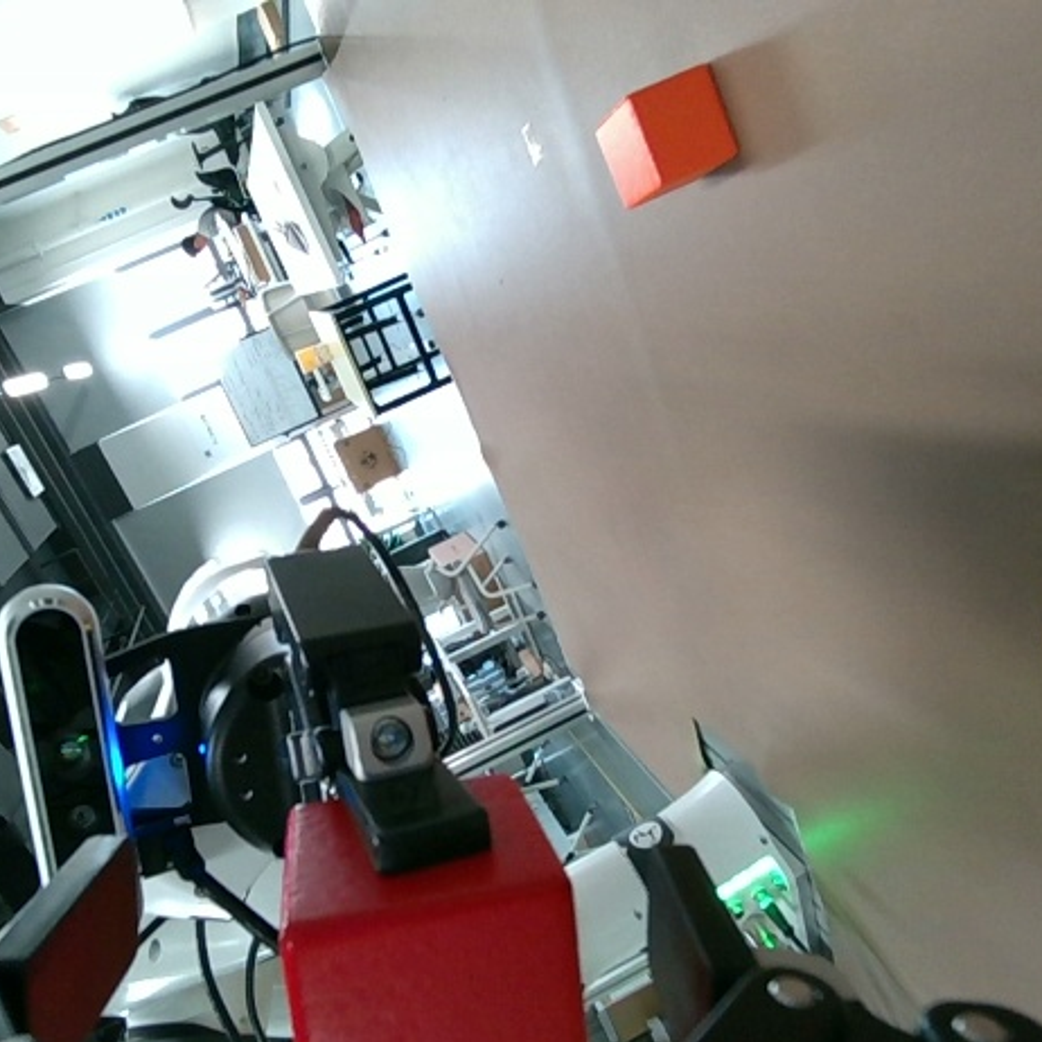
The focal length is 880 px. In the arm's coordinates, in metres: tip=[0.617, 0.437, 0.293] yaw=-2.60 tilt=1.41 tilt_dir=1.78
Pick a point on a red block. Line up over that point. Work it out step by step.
Red block: at (431, 975)
Going straight down, the gripper lands at: (401, 862)
Gap right in the picture: about 0.021 m
Gap up in the picture: about -0.006 m
Picture right, in the arm's axes = (cos(yaw), sin(yaw)) = (cos(-2.60), sin(-2.60)) = (-0.857, -0.516)
Picture up, in the arm's axes = (-sin(yaw), cos(yaw)) = (0.516, -0.857)
Move = gap right * picture right + gap up * picture up = 0.021 * (-0.857, -0.516) + (-0.006) * (0.516, -0.857) = (-0.021, -0.006) m
Goal = tip + move = (0.617, 0.437) + (-0.021, -0.006) = (0.596, 0.431) m
Length of the move = sqrt((-0.021)^2 + (-0.006)^2) = 0.022 m
Lined up before moving (within 0.02 m)? 0.022 >= 0.02, so no
